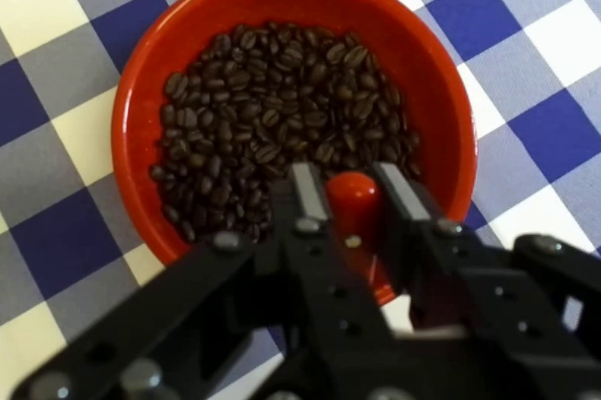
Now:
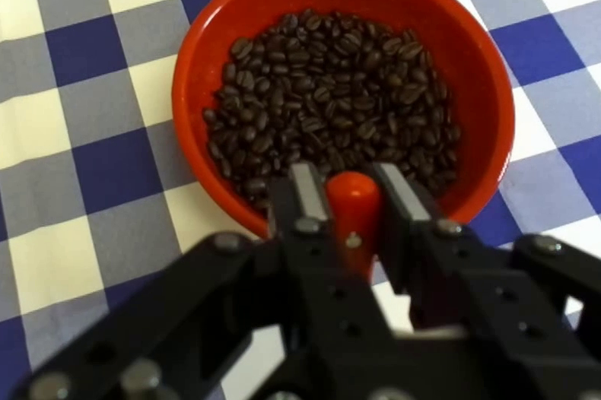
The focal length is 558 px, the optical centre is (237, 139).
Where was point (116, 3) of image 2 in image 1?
[17, 43]
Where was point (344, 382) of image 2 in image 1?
on the gripper
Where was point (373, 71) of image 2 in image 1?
[320, 84]
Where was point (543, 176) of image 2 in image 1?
[498, 156]
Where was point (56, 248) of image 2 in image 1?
[23, 343]
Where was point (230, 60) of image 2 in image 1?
[167, 101]
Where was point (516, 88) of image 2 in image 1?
[460, 66]
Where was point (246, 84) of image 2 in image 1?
[188, 123]
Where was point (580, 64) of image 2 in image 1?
[516, 26]
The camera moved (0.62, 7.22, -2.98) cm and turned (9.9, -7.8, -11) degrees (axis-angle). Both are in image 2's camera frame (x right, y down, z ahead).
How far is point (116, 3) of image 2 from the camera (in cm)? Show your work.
Match in image 1: (17, 43)
Lens distortion: small
With the camera's turn undone = (17, 43) rotated by (-9.9, 7.8, 11) degrees = (116, 111)
Disparity in y = 111 - 3 = 108 px
Pixels from centre = 111 - 139 = -28 px
Depth = (focal length * move down - pixels from centre * move ahead) / disparity = (558 * 7.22 - (-28) * (-2.98)) / 108 = (4028.76 - 83.44) / 108 = 3945.32 / 108 = 36.5 cm
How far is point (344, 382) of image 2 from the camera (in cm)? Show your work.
Match in image 1: it moves with the camera, so can't triangulate
Depth ~ 7.7 cm
